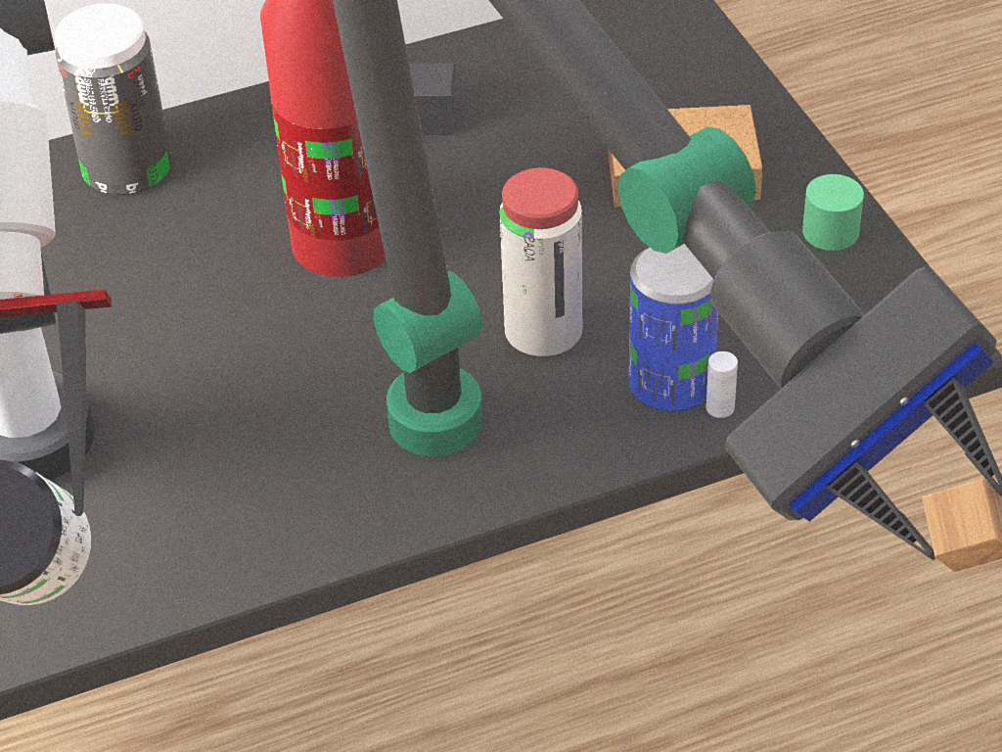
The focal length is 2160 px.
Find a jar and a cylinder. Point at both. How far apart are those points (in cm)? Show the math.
Jar: pixel (113, 99), depth ≈ 176.7 cm
Cylinder: pixel (833, 211), depth ≈ 173.9 cm
Gap across the image ≈ 59.3 cm
Depth gap = 176.7 − 173.9 = 2.8 cm
Straight-line distance = √(gap across the image² + depth gap²) = √(59.3² + 2.8²) = 59.4 cm
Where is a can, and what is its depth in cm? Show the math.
Position in the image: (670, 329)
Edges: (629, 327), (716, 327)
Size in pixels = 716 − 629 = 87 px
True size ≈ 6.4 cm
Depth = focal length × true size ÷ size in pixels = 2160 × 6.4 ÷ 87 = 158.9 cm
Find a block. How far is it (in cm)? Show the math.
Position in the image: (965, 525)
Edges: (958, 486), (978, 565)
Size in pixels = √((978 − 958)² + (565 − 486)²) = 81 px
True size ≈ 4.4 cm
Depth = focal length × true size ÷ size in pixels = 2160 × 4.4 ÷ 81 = 117.3 cm
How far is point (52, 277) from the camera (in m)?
1.776
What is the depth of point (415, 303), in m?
1.532
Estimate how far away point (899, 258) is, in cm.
175.9
